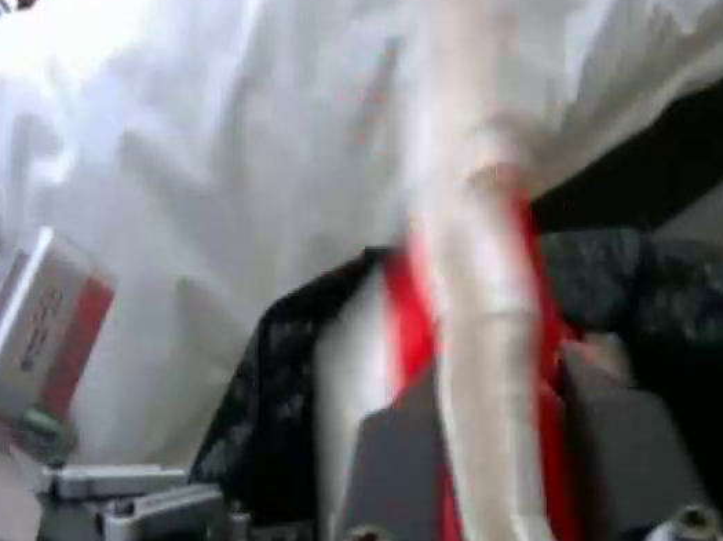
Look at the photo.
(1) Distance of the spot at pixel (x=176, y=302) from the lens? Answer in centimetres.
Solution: I'd say 49.2cm.
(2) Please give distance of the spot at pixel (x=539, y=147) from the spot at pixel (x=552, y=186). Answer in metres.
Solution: 0.054m or so.
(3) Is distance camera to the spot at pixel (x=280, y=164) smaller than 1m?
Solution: Yes
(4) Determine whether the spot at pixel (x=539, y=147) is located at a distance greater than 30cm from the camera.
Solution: Yes
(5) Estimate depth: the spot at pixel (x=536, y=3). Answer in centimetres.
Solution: Maybe 55.7cm.
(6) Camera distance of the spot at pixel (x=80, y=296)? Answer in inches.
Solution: 9.0in, roughly.
